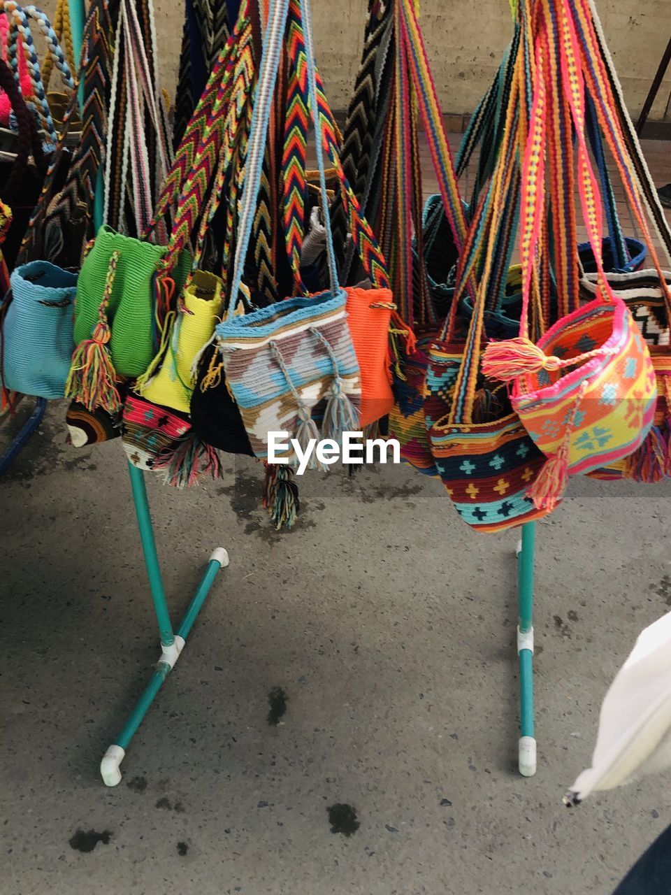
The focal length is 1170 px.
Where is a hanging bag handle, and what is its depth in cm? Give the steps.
Position in the image: (479, 303)
Edges: (456, 421), (520, 56)
Apparent span = sqrt((520 - 456)^2 + (421 - 56)^2) = 371 px
True span ≈ 49.2 cm
Distance = focal length * true span / apparent span = 1170 * 49.2 / 371 = 155.2 cm
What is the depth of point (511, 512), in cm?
159.9
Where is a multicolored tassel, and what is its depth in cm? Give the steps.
Position in the image: (96, 359)
Edges: (90, 409), (114, 252)
Apparent span = sqrt((114 - 90)^2 + (409 - 252)^2) = 159 px
True span ≈ 22.2 cm
Distance = focal length * true span / apparent span = 1170 * 22.2 / 159 = 163.4 cm
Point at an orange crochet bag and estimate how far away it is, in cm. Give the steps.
Position in the image: (372, 349)
Edges: (367, 290), (376, 419)
Apparent span = sqrt((376 - 367)^2 + (419 - 290)^2) = 129 px
True span ≈ 17.7 cm
Distance = focal length * true span / apparent span = 1170 * 17.7 / 129 = 160.5 cm
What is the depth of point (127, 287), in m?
1.601
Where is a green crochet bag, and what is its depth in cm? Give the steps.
Position in the image: (115, 314)
Edges: (92, 407), (137, 239)
Apparent span = sqrt((137 - 92)^2 + (407 - 239)^2) = 174 px
True span ≈ 24.1 cm
Distance = focal length * true span / apparent span = 1170 * 24.1 / 174 = 162.1 cm
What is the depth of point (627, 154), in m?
1.543
